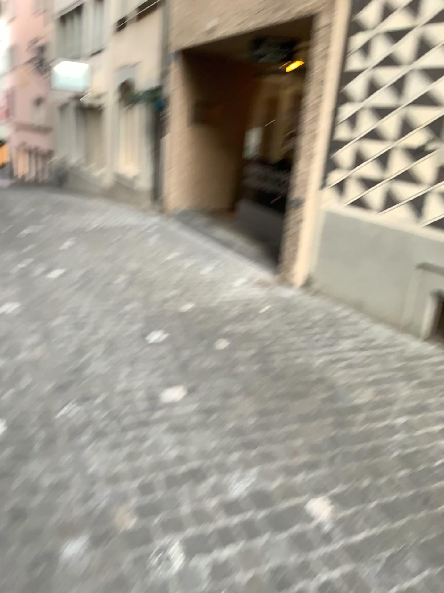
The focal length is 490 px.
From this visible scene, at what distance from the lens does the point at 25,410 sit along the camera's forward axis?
241 centimetres

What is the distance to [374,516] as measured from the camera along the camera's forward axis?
1880mm

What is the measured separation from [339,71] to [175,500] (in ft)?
11.7

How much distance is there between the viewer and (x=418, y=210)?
350 cm

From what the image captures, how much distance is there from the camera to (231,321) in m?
3.80

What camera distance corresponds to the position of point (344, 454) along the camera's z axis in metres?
2.24

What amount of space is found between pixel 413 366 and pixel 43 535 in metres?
2.43

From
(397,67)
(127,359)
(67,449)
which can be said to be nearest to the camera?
(67,449)

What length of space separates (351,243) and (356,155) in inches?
27.9

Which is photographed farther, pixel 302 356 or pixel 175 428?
pixel 302 356

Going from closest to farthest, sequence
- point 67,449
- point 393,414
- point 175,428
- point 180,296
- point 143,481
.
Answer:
point 143,481, point 67,449, point 175,428, point 393,414, point 180,296

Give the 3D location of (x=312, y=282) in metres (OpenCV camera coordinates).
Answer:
(0.83, -0.11, 4.60)

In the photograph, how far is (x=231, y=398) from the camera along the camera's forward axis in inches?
105

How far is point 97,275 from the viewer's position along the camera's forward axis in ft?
15.5

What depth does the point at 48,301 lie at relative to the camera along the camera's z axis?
13.0ft

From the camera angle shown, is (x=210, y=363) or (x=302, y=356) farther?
(x=302, y=356)

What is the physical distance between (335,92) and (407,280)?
1.71 meters

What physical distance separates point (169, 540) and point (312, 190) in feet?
11.1

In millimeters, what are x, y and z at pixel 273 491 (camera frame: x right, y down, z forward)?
(199, 783, 1974)

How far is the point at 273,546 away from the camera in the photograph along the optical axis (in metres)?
1.71

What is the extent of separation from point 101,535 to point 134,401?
894mm

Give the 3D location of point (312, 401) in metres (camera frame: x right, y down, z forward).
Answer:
(0.49, 0.58, 2.69)

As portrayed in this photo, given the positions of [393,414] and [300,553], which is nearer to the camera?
[300,553]
